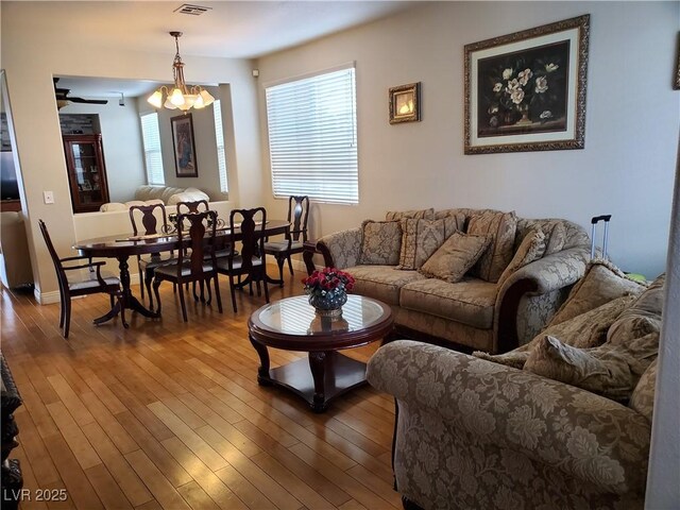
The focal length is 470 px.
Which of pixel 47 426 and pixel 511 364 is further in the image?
pixel 47 426

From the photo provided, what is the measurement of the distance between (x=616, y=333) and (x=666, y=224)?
200cm

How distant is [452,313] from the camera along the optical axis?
314cm

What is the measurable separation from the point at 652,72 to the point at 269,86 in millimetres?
4400

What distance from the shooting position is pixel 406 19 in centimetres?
438

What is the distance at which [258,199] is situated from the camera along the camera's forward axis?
6613mm

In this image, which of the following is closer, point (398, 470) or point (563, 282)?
point (398, 470)

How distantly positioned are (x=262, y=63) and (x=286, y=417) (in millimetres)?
4951

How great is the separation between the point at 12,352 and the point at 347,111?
3822mm

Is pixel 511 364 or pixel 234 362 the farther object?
pixel 234 362

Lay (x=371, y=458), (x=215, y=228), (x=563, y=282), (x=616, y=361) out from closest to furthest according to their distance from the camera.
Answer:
(x=616, y=361) < (x=371, y=458) < (x=563, y=282) < (x=215, y=228)

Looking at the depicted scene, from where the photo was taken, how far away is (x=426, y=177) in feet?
14.7

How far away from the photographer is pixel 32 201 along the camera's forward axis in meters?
4.87

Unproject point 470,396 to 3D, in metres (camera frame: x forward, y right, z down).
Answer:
(1.39, 0.38, 0.42)

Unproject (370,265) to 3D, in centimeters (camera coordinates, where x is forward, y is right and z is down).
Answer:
(410, 26, 9)

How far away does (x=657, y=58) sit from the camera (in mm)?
2969

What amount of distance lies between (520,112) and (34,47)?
15.2 ft

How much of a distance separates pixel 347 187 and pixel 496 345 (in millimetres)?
2909

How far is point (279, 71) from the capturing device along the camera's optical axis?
19.4 ft

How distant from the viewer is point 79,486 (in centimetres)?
210

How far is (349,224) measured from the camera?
5449 mm

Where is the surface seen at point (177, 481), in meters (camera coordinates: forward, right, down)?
(2.11, -0.72, 1.01)

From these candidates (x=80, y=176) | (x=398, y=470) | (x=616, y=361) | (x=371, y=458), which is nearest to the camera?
(x=616, y=361)
